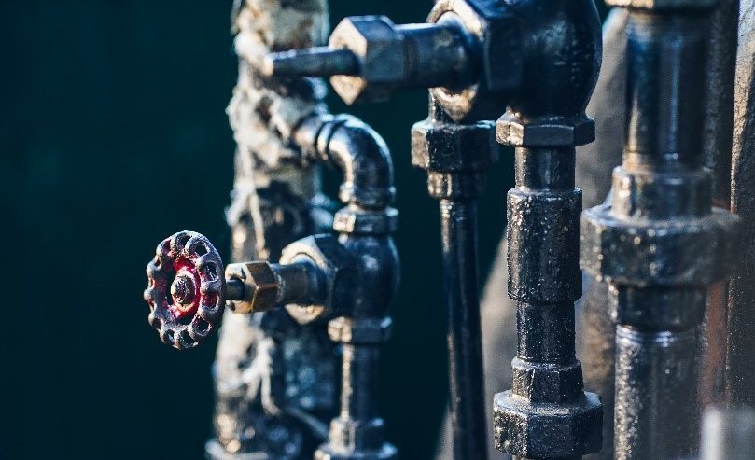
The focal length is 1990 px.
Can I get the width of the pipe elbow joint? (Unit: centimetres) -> Approximately 2.8 cm.
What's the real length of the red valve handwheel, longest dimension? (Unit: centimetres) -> Approximately 5.4 cm.
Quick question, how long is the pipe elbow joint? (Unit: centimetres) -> Approximately 6.3 cm.
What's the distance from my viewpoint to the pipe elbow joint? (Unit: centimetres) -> Approximately 106.1 cm.
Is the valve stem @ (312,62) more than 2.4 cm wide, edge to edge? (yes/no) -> No.
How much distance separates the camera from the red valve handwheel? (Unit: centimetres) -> Approximately 90.5 cm.
